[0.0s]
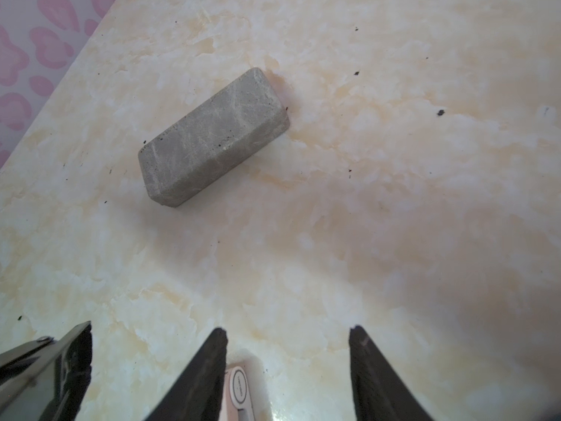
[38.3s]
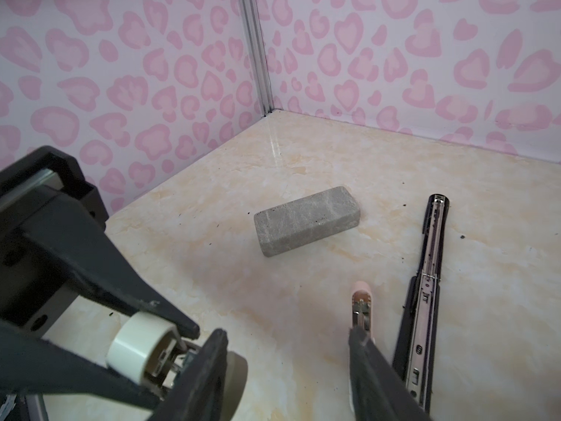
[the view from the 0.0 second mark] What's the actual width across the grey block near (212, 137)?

72 millimetres

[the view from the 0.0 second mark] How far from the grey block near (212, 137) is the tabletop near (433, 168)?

205 millimetres

